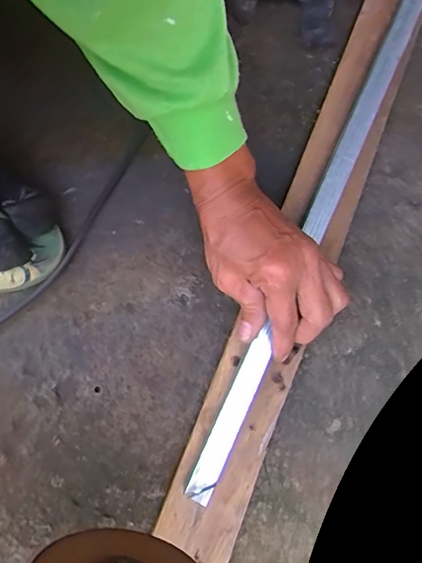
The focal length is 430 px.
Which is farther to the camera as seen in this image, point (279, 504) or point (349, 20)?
point (349, 20)

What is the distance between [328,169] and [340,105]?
8.2 centimetres

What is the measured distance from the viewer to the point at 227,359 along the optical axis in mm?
373

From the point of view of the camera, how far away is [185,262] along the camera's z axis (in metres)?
0.401

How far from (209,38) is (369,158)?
8.26 inches

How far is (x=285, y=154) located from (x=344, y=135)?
58 mm

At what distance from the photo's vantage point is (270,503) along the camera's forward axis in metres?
0.373

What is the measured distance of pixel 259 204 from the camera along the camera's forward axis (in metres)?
0.322

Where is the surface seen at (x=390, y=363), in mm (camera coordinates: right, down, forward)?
(155, 70, 390)

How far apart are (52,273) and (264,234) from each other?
0.202 metres

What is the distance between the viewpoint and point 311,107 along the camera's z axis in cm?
42.3

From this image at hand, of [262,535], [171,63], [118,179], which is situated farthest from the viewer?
[118,179]

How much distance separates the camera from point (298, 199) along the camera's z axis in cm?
38.9

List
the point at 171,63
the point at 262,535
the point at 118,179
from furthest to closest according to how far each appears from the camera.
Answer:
the point at 118,179
the point at 262,535
the point at 171,63

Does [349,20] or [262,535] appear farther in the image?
[349,20]

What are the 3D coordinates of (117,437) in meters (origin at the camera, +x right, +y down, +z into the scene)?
(-0.080, 0.132, 0.377)

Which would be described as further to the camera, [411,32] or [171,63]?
[411,32]

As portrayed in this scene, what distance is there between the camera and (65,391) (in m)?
0.383

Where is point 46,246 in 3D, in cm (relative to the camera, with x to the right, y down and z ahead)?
(-15.0, -3.2, 38.8)

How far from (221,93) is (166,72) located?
1.45 inches

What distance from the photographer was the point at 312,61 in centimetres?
43.0

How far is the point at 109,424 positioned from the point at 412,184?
352 mm

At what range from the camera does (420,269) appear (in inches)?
15.83
